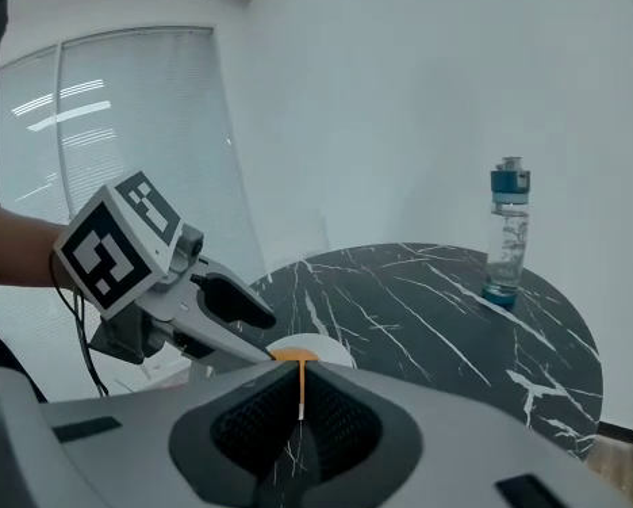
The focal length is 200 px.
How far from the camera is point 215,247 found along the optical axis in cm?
138.1

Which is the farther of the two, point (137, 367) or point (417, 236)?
point (137, 367)

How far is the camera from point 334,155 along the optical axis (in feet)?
3.267

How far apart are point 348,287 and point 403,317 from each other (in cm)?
17.4

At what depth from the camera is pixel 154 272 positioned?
9.7 centimetres

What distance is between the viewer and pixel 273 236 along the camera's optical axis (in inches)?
59.10

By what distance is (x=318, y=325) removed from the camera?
1.251ft

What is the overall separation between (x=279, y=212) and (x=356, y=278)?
1.014 meters

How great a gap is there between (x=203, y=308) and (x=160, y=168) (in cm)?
141.4

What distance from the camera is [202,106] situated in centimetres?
113.1

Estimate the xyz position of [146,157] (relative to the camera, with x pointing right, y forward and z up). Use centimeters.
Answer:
(-105.8, 98.5, 61.6)

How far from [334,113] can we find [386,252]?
739mm

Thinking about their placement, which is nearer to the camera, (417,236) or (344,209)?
(417,236)

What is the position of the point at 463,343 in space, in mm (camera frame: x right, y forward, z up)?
(231, 266, -137)

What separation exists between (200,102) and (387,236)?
150.5cm

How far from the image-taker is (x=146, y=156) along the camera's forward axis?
3.228 ft

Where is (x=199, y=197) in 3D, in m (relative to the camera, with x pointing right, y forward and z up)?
(-0.796, 1.251, 0.394)

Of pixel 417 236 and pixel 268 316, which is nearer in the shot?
pixel 268 316

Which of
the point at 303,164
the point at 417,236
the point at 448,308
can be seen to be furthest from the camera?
the point at 303,164

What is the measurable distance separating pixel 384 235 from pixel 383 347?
0.710 m

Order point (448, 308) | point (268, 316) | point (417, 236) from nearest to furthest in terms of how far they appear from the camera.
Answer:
point (268, 316) < point (448, 308) < point (417, 236)

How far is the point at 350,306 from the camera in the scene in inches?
16.66

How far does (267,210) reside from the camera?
1490 mm
